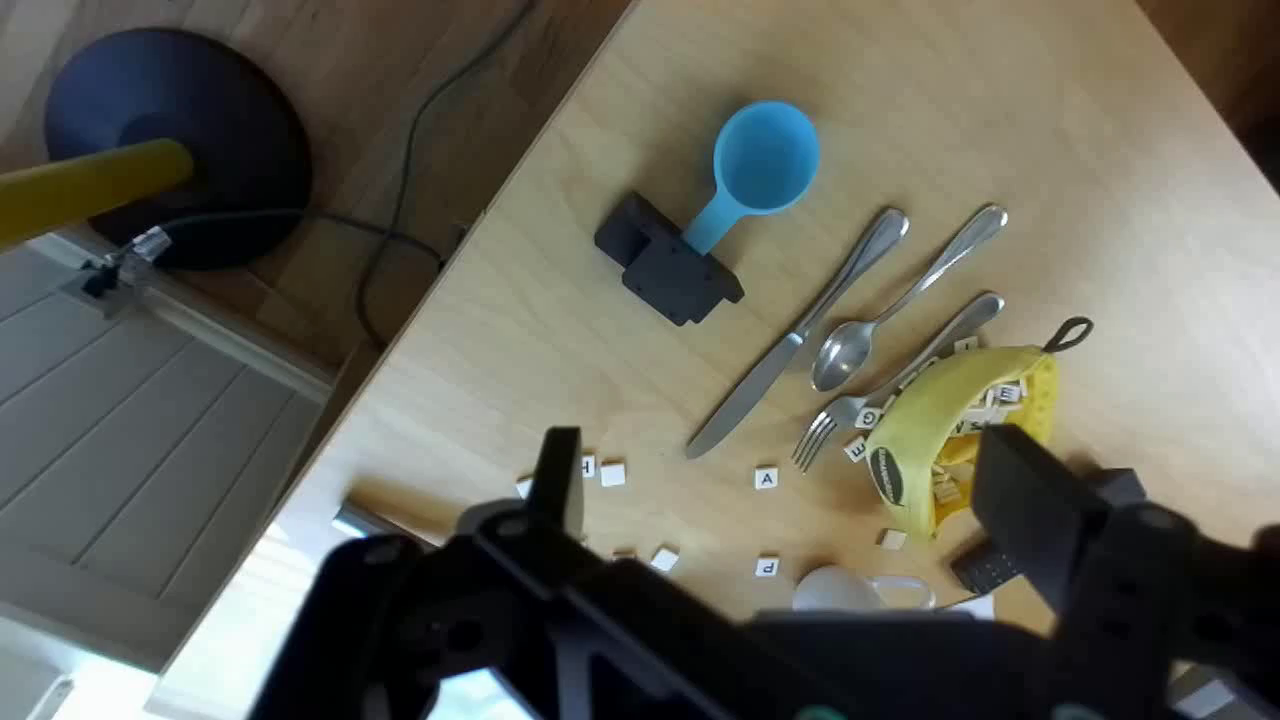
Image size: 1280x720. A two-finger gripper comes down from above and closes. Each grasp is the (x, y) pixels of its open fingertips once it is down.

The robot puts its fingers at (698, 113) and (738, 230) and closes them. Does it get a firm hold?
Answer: Yes

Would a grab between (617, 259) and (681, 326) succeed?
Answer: No

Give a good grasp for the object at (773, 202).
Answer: [[689, 198], [747, 272]]

